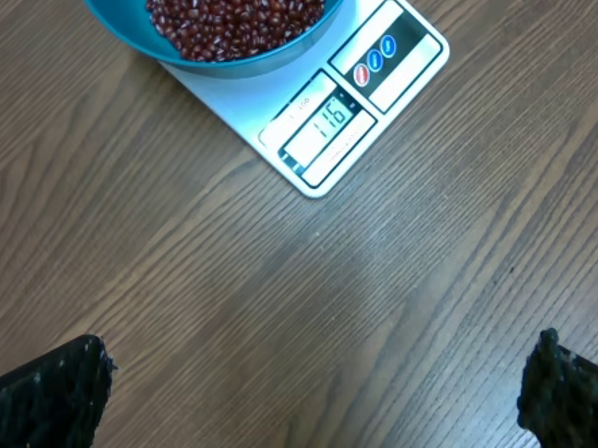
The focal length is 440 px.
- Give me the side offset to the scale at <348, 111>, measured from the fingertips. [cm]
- 1.8 cm to the right
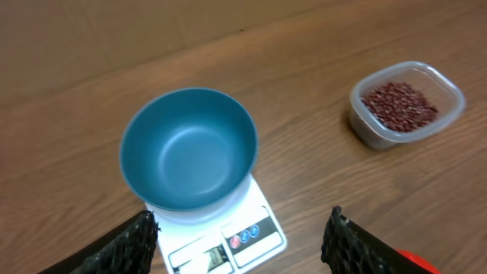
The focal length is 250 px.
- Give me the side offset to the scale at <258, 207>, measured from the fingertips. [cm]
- 2.0 cm to the right
